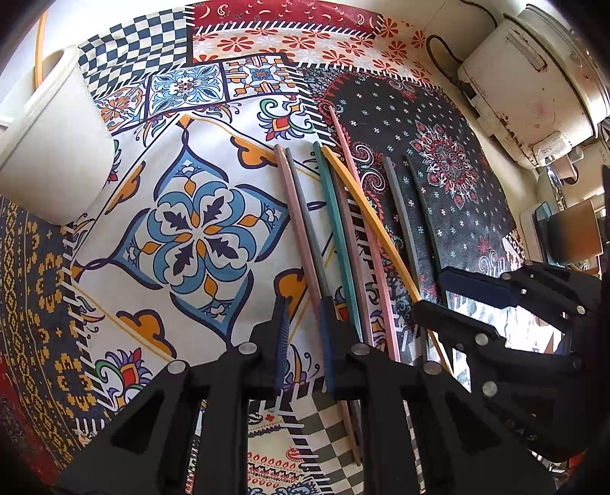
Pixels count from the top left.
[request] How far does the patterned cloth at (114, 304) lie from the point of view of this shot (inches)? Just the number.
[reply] 4.0
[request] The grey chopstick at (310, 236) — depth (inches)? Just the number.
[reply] 5.6
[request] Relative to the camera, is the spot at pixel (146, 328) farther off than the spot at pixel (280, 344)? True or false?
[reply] True.
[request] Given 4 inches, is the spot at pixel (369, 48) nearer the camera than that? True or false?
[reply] False.
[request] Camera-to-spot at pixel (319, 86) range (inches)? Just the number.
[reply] 7.1
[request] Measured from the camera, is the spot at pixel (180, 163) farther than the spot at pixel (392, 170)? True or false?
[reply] False.
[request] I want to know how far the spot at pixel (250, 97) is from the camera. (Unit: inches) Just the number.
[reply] 6.2
